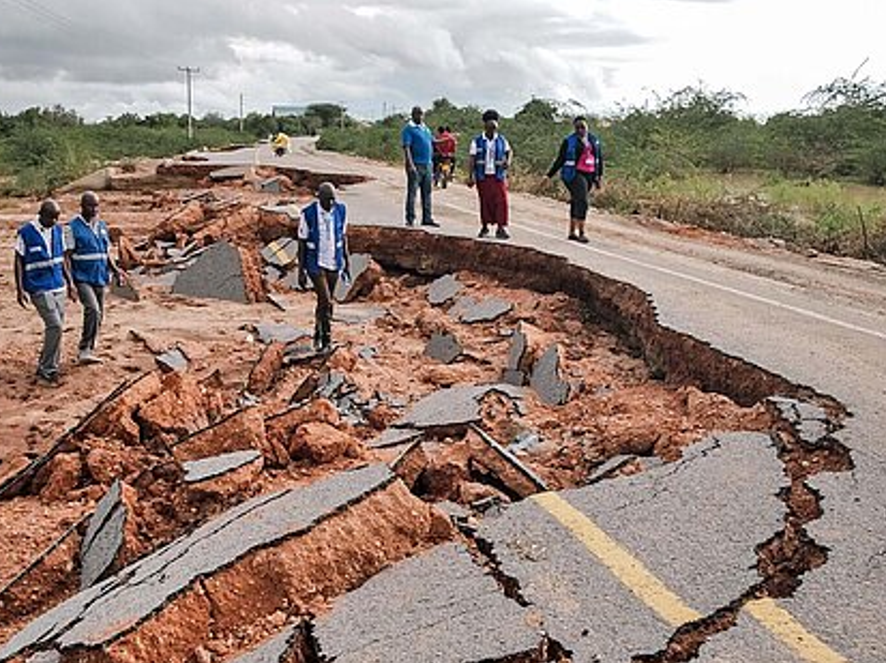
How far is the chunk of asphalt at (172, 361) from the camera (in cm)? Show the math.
Edges: (155, 359), (189, 359)
Physical span ≈ 35.4 cm
Span in the image = 189 − 155 = 34 px
Focal length ≈ 1040 px
Depth = focal length × physical span ÷ span in the image = 1040 × 35.4 ÷ 34 = 1082.8 cm
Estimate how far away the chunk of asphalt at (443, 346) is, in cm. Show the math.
Edges: (424, 349), (463, 349)
Physical span ≈ 38.1 cm
Span in the image = 463 − 424 = 39 px
Depth = focal length × physical span ÷ span in the image = 1040 × 38.1 ÷ 39 = 1016.0 cm
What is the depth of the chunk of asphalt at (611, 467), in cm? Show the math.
Edges: (585, 482), (631, 454)
Physical span ≈ 30.3 cm
Span in the image = √((631 − 585)² + (482 − 454)²) = 54 px
Depth = focal length × physical span ÷ span in the image = 1040 × 30.3 ÷ 54 = 583.6 cm
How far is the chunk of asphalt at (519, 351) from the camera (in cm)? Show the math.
Edges: (520, 327), (510, 369)
Physical span ≈ 36.9 cm
Span in the image = √((520 − 510)² + (369 − 327)²) = 43 px
Depth = focal length × physical span ÷ span in the image = 1040 × 36.9 ÷ 43 = 892.5 cm
